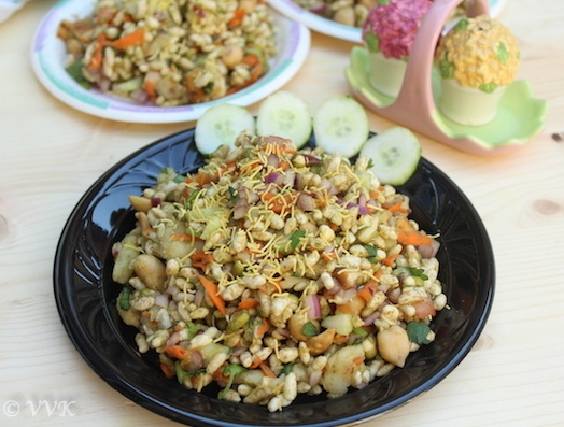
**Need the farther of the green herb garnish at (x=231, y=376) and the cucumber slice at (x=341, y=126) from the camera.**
The cucumber slice.

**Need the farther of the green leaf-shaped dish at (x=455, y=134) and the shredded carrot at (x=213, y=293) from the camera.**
The green leaf-shaped dish.

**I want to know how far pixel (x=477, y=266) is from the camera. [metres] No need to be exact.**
0.57 metres.

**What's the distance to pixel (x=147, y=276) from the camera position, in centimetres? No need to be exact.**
56 centimetres.

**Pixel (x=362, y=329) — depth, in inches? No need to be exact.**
21 inches.

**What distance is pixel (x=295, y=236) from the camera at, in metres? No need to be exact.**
0.54 metres.

